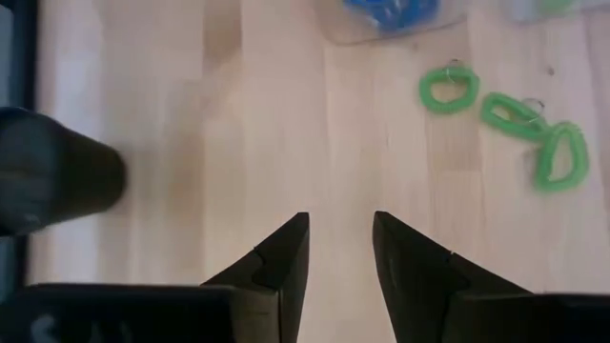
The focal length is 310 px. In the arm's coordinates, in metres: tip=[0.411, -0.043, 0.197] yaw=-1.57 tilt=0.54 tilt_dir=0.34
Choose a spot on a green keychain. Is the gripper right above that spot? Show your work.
Green keychain: at (526, 125)
Spot straight below the gripper: (358, 225)
Gap right in the picture ≈ 0.151 m
Gap up in the picture ≈ 0.087 m
Picture right, in the arm's axes = (cos(yaw), sin(yaw)) = (cos(-1.57), sin(-1.57)) = (0.001, -1.000)
Picture up, in the arm's axes = (-sin(yaw), cos(yaw)) = (1.000, 0.001)
Move = gap right * picture right + gap up * picture up = 0.151 * (0.001, -1.000) + 0.087 * (1.000, 0.001) = (0.087, -0.151) m
Goal = tip + move = (0.411, -0.043) + (0.087, -0.151) = (0.498, -0.194) m
Distance to move = sqrt(0.087^2 + (-0.151)^2) = 0.174 m
Lined up (within 0.02 m)? 0.174 >= 0.02, so no
